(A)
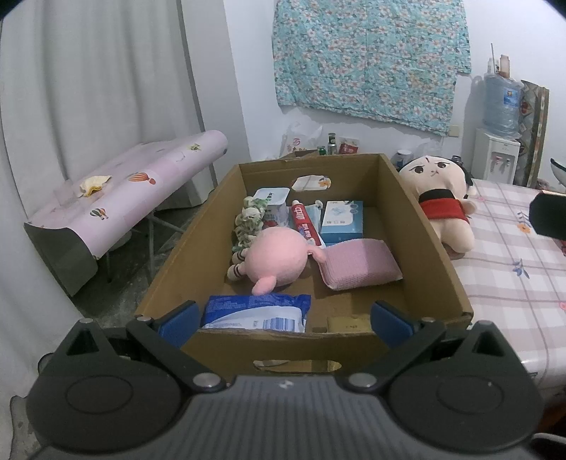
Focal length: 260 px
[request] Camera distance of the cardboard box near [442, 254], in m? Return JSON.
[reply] {"answer_m": 0.208}
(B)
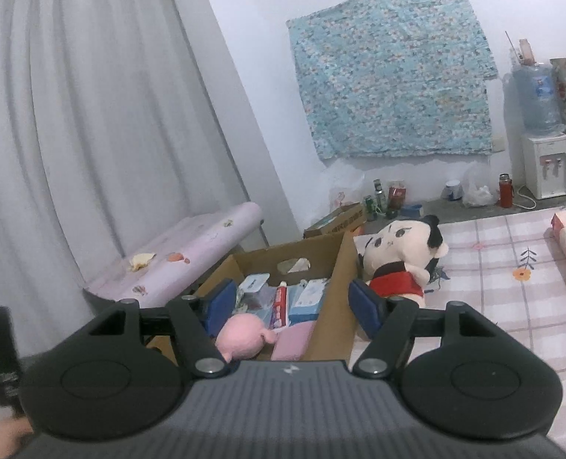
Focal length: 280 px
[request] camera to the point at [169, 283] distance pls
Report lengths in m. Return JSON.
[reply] {"answer_m": 0.814}
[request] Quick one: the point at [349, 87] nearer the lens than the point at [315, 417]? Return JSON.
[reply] {"answer": false}
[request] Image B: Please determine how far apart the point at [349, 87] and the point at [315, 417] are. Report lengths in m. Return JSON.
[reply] {"answer_m": 1.834}
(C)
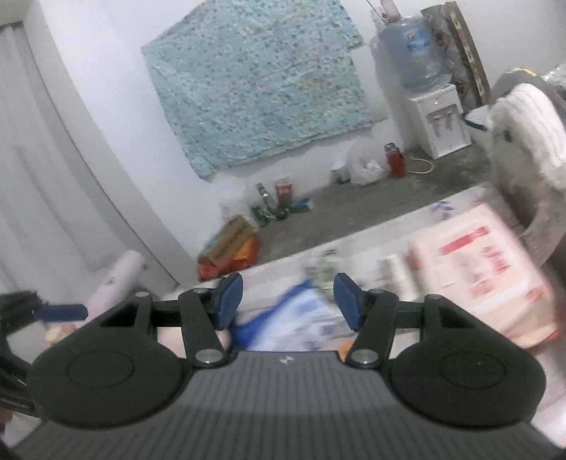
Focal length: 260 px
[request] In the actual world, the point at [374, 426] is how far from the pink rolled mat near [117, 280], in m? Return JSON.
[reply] {"answer_m": 1.189}
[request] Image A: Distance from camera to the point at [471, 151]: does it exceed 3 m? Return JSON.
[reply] {"answer": false}
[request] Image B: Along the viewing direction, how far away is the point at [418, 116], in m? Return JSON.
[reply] {"answer_m": 1.421}
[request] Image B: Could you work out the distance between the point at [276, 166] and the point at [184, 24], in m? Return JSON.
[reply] {"answer_m": 1.179}
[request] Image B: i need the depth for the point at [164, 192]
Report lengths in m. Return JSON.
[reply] {"answer_m": 1.323}
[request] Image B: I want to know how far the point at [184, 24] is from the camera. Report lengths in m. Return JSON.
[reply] {"answer_m": 1.347}
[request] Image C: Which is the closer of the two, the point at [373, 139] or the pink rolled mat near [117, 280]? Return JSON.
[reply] {"answer": "pink rolled mat near [117, 280]"}
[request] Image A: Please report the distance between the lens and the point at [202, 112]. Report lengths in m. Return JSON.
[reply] {"answer_m": 1.281}
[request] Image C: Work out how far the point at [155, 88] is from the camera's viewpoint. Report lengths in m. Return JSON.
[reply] {"answer_m": 1.533}
